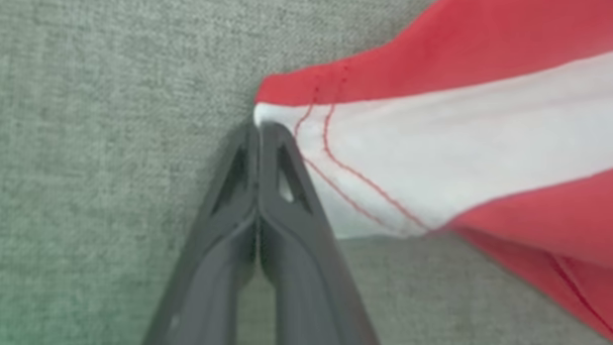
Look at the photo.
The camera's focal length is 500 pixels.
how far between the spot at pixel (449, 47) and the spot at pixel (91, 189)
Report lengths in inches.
Straight line: 3.3 in.
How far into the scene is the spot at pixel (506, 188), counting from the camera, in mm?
It's 115 mm away.
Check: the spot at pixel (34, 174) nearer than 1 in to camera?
no
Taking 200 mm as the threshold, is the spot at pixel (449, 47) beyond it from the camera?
no
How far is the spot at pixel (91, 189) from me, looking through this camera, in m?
Close to 0.083 m.
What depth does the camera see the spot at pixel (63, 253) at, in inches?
About 3.2 in.
